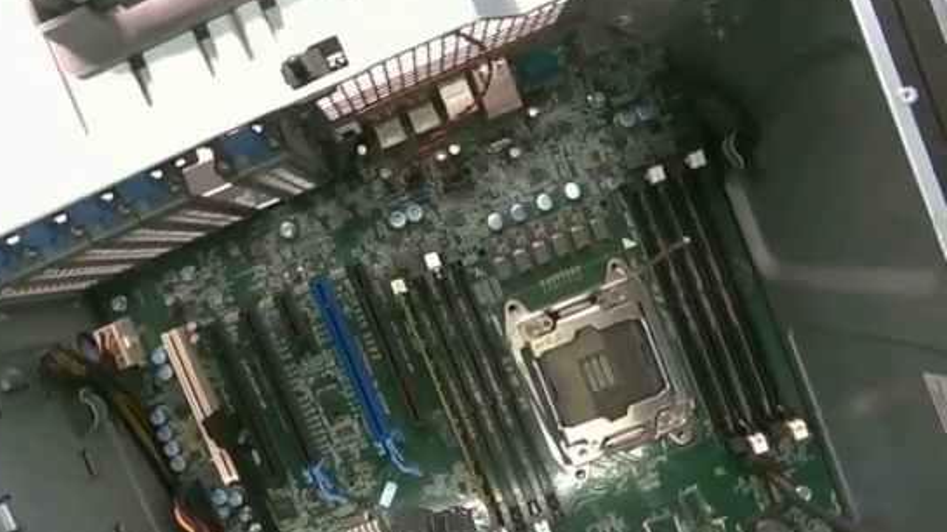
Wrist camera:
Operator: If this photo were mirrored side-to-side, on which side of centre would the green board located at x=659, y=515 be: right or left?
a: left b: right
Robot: a
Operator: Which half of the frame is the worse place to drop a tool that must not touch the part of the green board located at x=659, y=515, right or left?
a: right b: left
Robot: a
